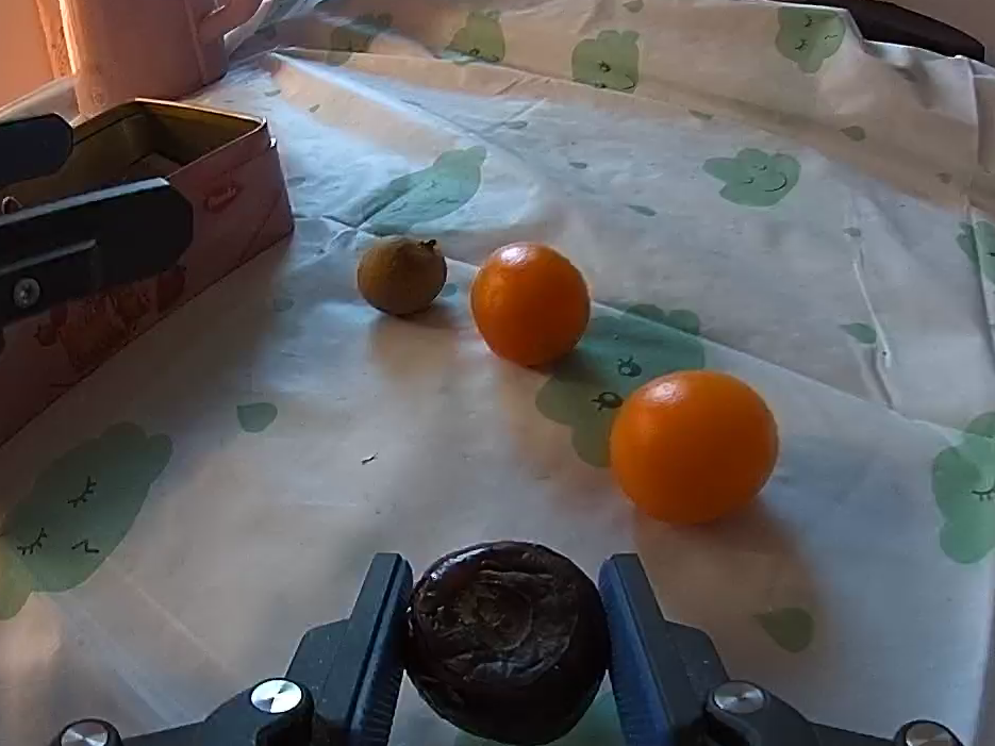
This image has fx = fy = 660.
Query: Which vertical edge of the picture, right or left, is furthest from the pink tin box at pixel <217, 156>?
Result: right
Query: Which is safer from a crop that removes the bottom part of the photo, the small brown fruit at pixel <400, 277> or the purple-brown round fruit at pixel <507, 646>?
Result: the small brown fruit
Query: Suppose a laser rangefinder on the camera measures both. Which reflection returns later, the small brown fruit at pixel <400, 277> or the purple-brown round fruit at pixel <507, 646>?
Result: the small brown fruit
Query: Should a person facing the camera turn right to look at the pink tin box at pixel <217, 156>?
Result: yes
